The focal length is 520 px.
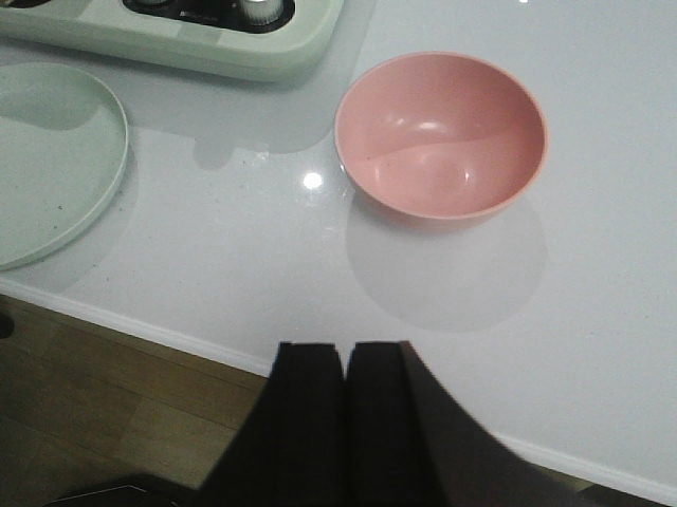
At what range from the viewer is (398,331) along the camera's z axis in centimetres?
33.4

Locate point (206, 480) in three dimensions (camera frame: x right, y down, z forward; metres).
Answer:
(-0.018, 0.033, 0.072)

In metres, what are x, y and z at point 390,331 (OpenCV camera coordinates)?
(0.036, 0.058, 0.334)

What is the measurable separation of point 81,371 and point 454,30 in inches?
41.33

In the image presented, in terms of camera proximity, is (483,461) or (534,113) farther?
(534,113)

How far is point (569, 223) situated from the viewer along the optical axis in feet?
1.199

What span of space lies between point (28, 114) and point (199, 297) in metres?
0.217

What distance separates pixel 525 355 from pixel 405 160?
15.7 centimetres

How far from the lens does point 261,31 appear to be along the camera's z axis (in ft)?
1.231

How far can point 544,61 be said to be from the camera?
43.6cm

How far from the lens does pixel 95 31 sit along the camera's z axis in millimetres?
394

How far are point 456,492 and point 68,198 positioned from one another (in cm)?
38.2

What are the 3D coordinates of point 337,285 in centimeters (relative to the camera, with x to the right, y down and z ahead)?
(0.2, 3.0, 35.0)

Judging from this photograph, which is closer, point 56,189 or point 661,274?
point 661,274

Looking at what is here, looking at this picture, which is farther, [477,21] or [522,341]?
[477,21]

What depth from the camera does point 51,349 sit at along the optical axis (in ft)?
3.811

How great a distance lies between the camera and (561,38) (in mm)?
447

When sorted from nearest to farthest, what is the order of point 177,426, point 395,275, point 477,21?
point 395,275 < point 477,21 < point 177,426

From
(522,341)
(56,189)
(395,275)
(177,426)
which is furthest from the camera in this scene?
(177,426)

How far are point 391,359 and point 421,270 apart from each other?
254mm

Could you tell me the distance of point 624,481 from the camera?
11.44 inches

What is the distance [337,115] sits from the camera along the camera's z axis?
0.338m

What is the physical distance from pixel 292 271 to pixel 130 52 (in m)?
0.218
